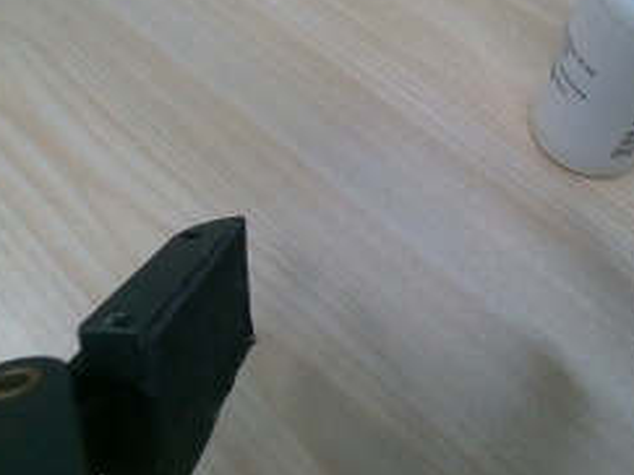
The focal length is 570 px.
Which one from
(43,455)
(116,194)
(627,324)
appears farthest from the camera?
(116,194)

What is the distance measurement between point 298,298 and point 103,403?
0.210 ft

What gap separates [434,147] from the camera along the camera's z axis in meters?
0.141

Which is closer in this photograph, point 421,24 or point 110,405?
point 110,405

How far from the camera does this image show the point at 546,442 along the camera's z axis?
0.110 meters

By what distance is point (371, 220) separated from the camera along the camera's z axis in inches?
5.25

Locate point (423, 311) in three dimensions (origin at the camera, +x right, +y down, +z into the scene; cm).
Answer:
(2.4, 1.6, 12.3)

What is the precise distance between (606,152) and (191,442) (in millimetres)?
106

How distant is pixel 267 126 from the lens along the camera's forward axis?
0.146m

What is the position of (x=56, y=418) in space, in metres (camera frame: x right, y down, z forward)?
(-0.024, 0.017, 0.056)

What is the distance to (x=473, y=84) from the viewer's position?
0.489ft

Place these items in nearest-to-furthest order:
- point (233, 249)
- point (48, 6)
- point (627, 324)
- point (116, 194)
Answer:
point (233, 249), point (627, 324), point (116, 194), point (48, 6)

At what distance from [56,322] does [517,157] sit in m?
0.112

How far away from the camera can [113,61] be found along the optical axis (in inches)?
6.19

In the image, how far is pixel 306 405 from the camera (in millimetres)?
117

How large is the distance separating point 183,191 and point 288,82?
0.133ft

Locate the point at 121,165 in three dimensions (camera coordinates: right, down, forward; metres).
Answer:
(-0.046, -0.018, 0.143)

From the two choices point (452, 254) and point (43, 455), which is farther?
point (452, 254)

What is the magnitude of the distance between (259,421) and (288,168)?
0.193ft

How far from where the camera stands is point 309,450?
113 mm

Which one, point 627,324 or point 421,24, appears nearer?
point 627,324

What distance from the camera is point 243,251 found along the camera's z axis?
91 mm

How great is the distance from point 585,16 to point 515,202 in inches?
1.81
